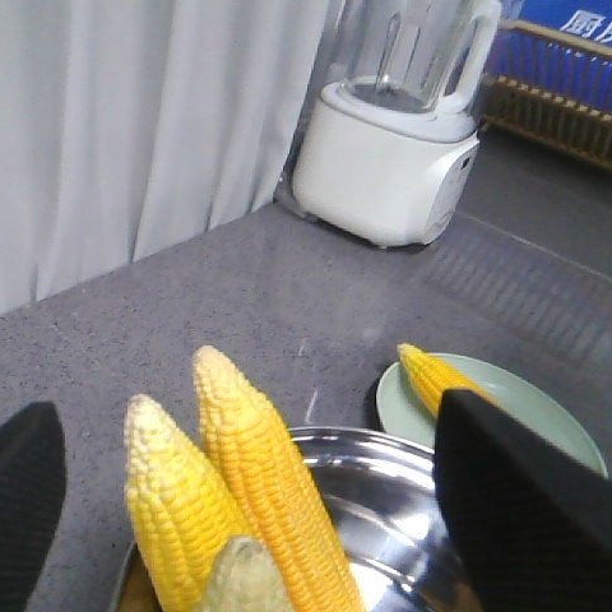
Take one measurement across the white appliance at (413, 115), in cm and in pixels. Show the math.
True size ≈ 20.1 cm
Edges: (324, 87), (476, 135)
Size in the image = sqrt((476 - 324)^2 + (135 - 87)^2) = 159 px
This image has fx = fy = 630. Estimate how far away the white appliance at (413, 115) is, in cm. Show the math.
Depth = focal length * true size / size in the image = 630 * 20.1 / 159 = 79.6 cm
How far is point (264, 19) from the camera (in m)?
0.66
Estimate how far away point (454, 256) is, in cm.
90.7
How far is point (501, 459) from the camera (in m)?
0.09
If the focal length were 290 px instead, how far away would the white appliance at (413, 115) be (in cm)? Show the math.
Depth = focal length * true size / size in the image = 290 * 20.1 / 159 = 36.7 cm
